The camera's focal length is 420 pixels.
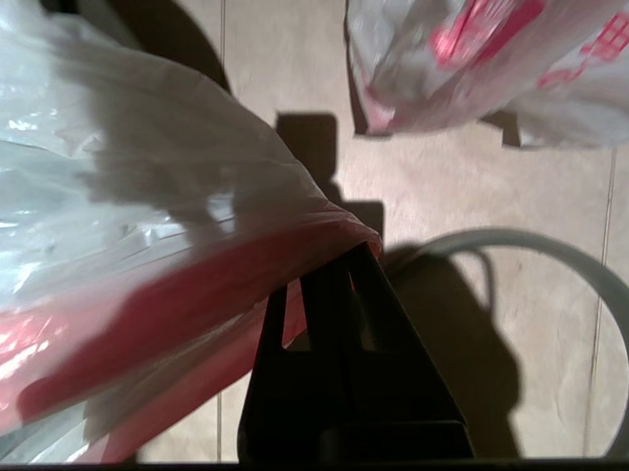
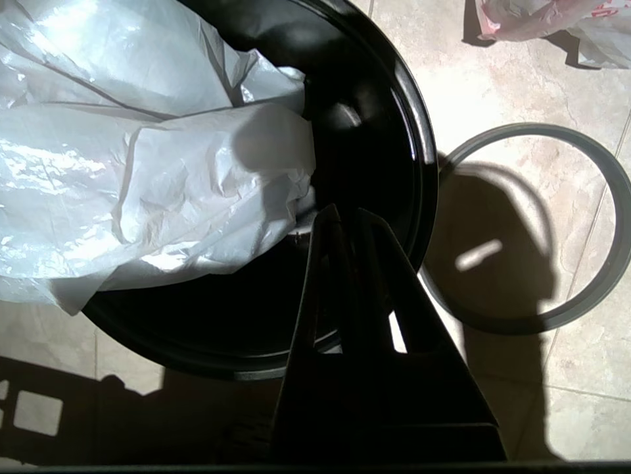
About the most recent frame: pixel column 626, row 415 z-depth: 552mm.
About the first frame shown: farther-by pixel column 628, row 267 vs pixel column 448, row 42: 180mm.
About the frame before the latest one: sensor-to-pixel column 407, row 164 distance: 335mm.
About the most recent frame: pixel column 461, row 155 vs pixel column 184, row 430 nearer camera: Pixel column 461, row 155.
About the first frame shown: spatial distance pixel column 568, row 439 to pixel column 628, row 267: 147mm.
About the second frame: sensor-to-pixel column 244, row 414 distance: 588mm.
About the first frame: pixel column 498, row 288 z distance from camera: 344mm.
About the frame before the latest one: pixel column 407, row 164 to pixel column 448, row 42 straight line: 170mm.
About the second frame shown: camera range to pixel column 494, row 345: 541mm.
